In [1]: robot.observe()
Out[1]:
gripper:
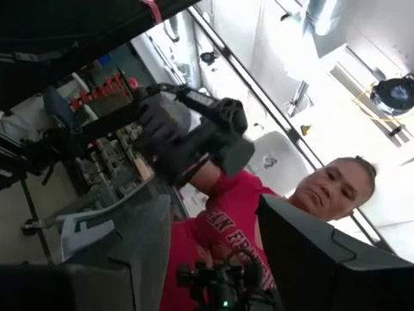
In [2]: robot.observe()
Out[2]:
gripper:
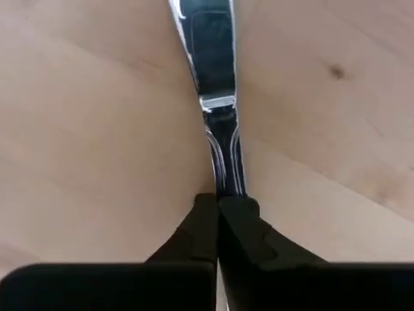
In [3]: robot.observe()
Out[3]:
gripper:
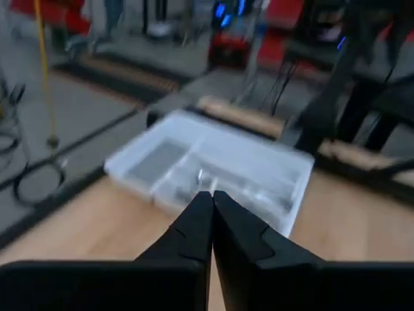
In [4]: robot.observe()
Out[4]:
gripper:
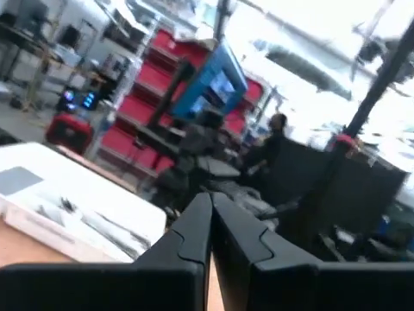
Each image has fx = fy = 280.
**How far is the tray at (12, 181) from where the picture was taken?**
0.57 m

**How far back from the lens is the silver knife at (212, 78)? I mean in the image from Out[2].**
0.08 m

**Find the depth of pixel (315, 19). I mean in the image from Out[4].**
3.75 m

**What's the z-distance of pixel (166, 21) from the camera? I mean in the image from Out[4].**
3.85 m

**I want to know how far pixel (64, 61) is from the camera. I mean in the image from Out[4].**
3.70 m

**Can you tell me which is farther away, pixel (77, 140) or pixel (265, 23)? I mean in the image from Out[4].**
Pixel (265, 23)

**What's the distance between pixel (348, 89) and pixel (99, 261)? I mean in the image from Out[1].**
2.85 m

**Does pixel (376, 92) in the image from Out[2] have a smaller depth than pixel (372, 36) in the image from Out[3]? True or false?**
True

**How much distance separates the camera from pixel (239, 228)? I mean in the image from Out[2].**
0.07 m

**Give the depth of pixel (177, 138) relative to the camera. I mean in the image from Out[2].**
0.08 m

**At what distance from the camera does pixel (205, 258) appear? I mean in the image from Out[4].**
0.06 m

